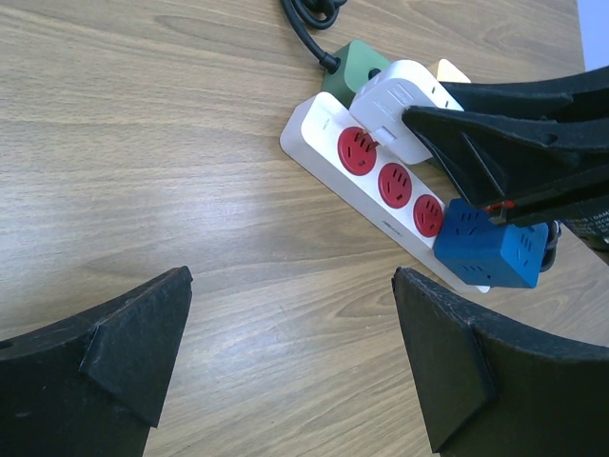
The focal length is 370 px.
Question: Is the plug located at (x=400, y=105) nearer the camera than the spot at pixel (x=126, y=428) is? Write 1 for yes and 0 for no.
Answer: 0

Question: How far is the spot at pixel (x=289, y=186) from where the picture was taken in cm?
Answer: 27.6 centimeters

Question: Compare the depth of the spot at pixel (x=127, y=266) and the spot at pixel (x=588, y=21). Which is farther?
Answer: the spot at pixel (x=588, y=21)

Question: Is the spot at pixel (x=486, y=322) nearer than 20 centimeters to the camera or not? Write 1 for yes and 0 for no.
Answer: 1

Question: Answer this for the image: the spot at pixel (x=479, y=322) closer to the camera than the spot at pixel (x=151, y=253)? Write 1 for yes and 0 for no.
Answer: 1

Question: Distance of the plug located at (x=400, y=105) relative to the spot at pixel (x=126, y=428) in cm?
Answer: 21.1 centimeters

